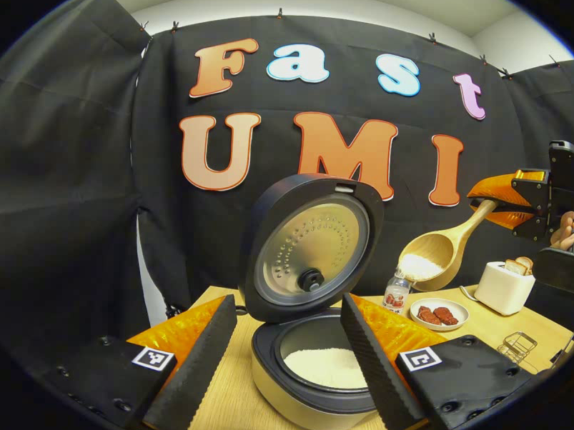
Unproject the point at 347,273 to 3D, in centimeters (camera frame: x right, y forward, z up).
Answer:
(9.4, 33.9, -10.6)

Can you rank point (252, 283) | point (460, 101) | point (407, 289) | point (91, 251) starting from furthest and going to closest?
point (460, 101) > point (91, 251) > point (407, 289) > point (252, 283)

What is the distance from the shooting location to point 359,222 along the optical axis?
0.314 meters

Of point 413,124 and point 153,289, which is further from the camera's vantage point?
point 153,289

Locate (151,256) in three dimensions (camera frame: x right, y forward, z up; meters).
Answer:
(-0.560, 0.819, -0.202)

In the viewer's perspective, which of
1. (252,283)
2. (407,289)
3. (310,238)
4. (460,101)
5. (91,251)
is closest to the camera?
(252,283)

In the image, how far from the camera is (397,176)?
0.681 metres

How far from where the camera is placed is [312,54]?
2.130 ft

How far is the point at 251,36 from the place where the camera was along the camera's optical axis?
650 mm

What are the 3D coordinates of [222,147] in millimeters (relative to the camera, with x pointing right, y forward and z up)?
(-217, 716, 257)

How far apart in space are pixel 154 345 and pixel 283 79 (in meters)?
0.846

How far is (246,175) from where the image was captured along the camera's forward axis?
2.368 feet

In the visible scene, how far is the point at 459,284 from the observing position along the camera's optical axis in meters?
0.733

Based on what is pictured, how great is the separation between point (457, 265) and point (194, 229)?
82.2 cm

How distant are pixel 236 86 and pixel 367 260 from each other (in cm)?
75.4

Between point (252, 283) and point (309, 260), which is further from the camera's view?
point (309, 260)

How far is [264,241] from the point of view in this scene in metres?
0.239

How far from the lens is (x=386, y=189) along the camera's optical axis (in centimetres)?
68.7

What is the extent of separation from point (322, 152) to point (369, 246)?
0.439 m

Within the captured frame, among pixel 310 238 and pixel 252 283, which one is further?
pixel 310 238

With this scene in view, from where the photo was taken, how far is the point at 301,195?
238 millimetres

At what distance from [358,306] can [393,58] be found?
3.215 ft

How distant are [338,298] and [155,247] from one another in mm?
783
